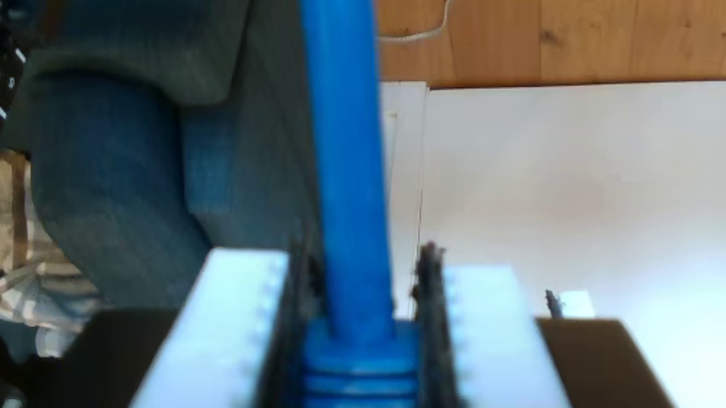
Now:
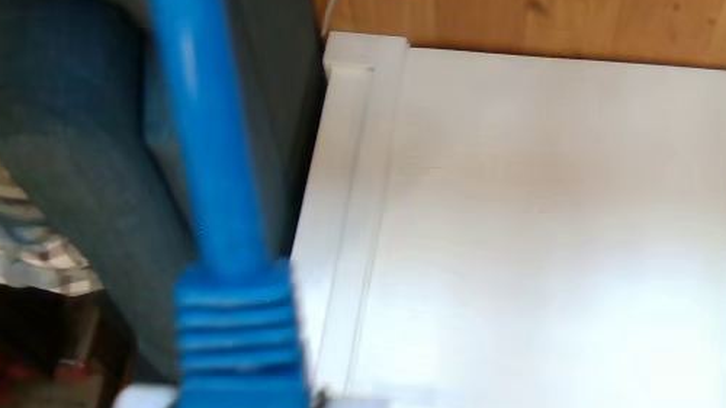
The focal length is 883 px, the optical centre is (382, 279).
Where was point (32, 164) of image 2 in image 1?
[86, 243]
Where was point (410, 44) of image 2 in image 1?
[429, 87]
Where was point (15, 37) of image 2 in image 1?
[59, 124]
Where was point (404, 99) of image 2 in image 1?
[429, 141]
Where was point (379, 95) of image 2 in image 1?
[404, 139]
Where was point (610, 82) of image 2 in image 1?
[630, 103]
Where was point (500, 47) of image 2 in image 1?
[517, 80]
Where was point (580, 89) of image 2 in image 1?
[601, 113]
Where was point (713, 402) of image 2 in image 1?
out of view
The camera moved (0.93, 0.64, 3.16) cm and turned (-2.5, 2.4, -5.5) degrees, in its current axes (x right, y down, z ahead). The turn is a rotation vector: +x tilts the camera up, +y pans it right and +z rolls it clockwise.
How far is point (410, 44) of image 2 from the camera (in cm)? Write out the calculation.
Match in image 1: (429, 87)
Lens distortion: small
With the camera's turn undone = (429, 87) rotated by (2.5, -2.4, 5.5) degrees = (413, 50)
Shift in y = 50 - 44 = 6 px, too small to triangulate
Depth ~ 205.4 cm
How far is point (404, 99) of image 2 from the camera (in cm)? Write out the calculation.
Match in image 1: (429, 141)
Lens distortion: small
With the camera's turn undone = (429, 141) rotated by (2.5, -2.4, 5.5) degrees = (407, 105)
Shift in y = 105 - 99 = 6 px, too small to triangulate
Depth ~ 199.8 cm
